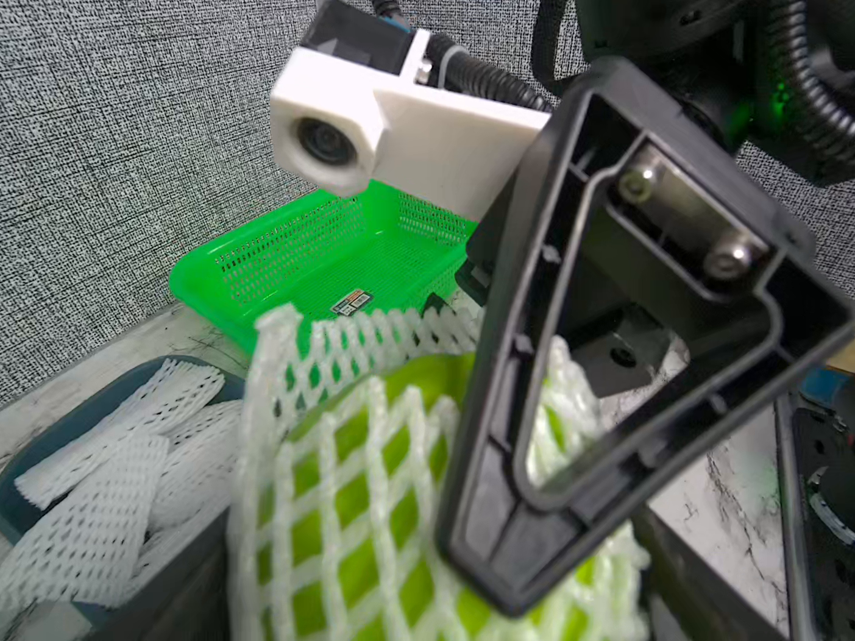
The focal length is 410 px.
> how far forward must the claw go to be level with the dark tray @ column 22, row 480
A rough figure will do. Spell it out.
Thirteen centimetres.
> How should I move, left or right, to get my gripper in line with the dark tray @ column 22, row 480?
Left.
